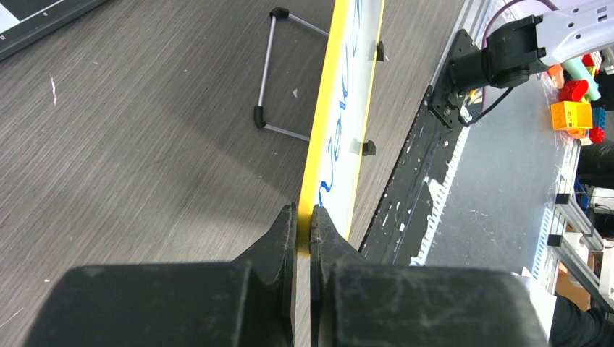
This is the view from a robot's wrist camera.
TCP lateral offset to the whiteboard at (333,110)	0.6 inches right
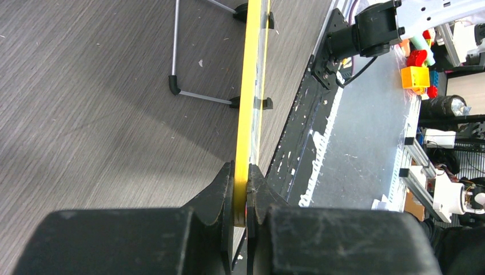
TCP lateral offset to the board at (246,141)	0.2 inches right
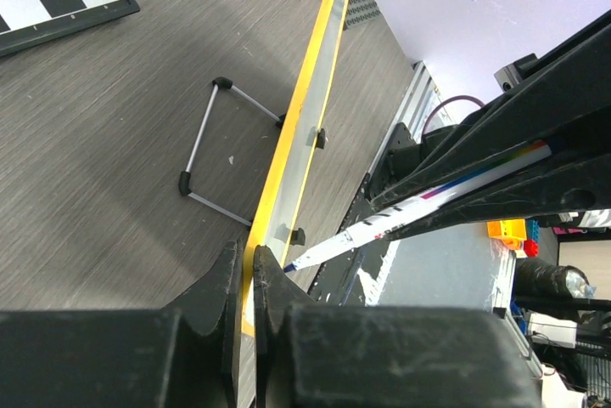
TCP lateral offset to the marker	2.9 inches right
